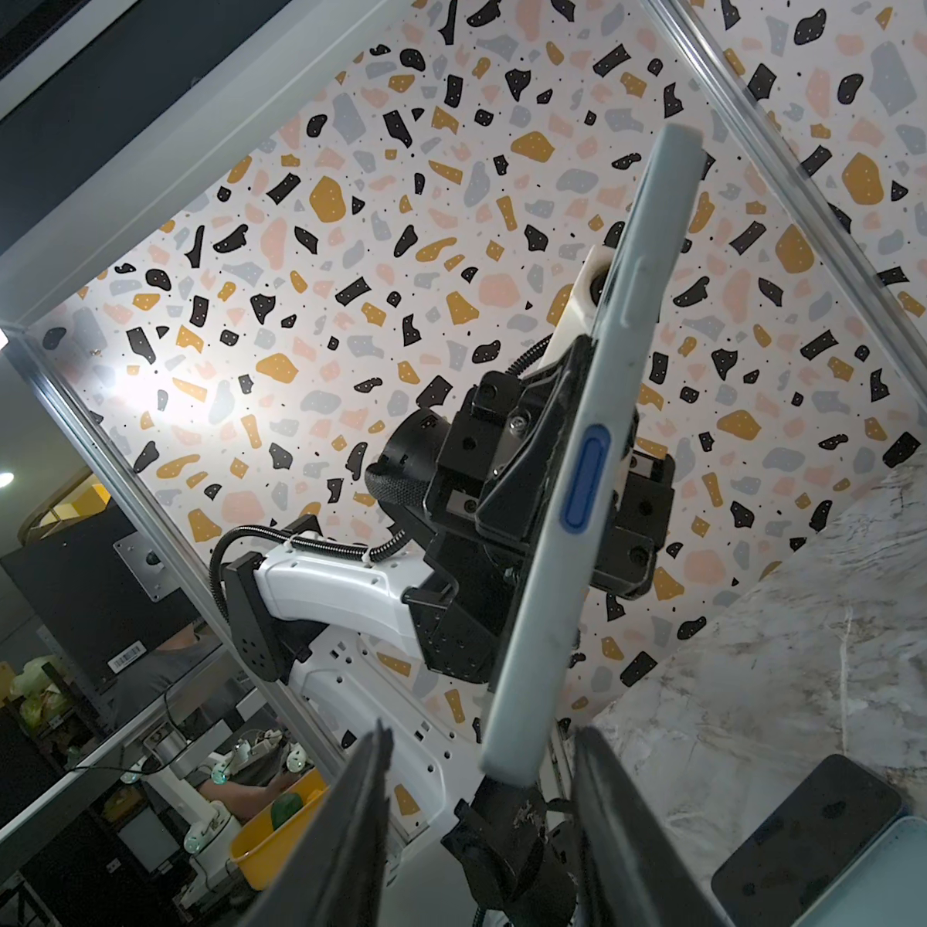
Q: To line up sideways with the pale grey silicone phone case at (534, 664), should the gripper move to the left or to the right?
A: right
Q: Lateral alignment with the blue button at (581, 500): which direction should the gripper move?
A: right
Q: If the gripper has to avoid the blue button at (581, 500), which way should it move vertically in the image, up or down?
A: down
